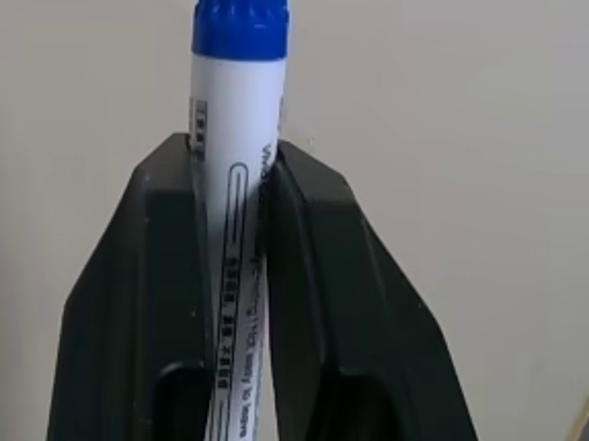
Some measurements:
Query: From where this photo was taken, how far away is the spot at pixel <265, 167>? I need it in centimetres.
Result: 11.9
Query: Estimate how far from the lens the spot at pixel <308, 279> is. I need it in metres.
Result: 0.096
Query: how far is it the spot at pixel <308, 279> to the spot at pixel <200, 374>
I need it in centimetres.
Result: 1.8
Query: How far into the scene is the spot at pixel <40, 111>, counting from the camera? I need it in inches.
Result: 7.4
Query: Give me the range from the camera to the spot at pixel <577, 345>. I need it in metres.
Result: 0.248
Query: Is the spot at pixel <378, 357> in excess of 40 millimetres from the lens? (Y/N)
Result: Y
